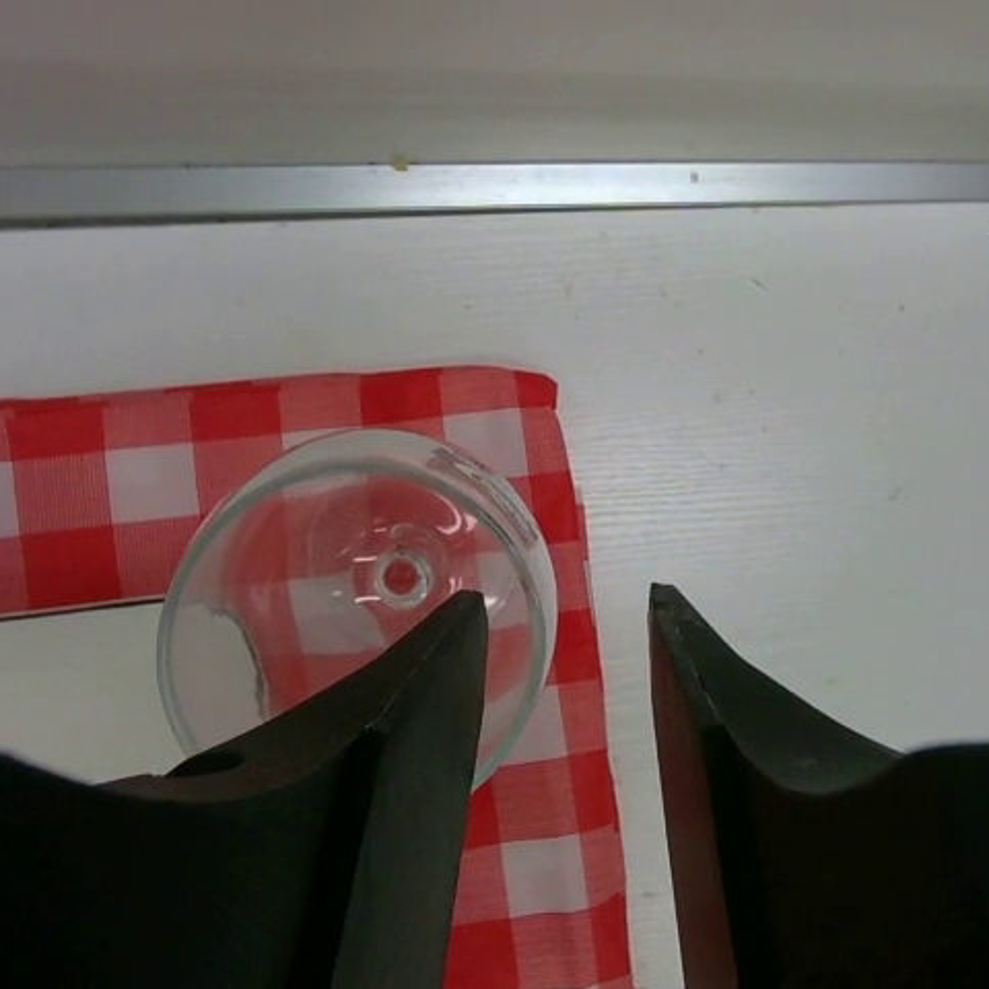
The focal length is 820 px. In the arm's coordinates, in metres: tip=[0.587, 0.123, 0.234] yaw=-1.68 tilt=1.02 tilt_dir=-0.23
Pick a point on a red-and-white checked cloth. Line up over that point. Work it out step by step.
Red-and-white checked cloth: pixel (71, 503)
Spot straight below the gripper: (495, 607)
Offset right in the image ~ -0.161 m
Offset up in the image ~ 0.040 m
Image right, in the arm's axes = (cos(yaw), sin(yaw)) = (cos(-1.68), sin(-1.68)) = (-0.109, -0.994)
Image up, in the arm's axes = (-sin(yaw), cos(yaw)) = (0.994, -0.109)
Move = offset right * image right + offset up * image up = -0.161 * (-0.109, -0.994) + 0.040 * (0.994, -0.109) = (0.057, 0.156) m
Goal = tip + move = (0.587, 0.123) + (0.057, 0.156) = (0.644, 0.279) m
Distance to move = sqrt(0.057**2 + 0.156**2) = 0.166 m
Lined up before the move (within 0.02 m)? 0.166 >= 0.02, so no
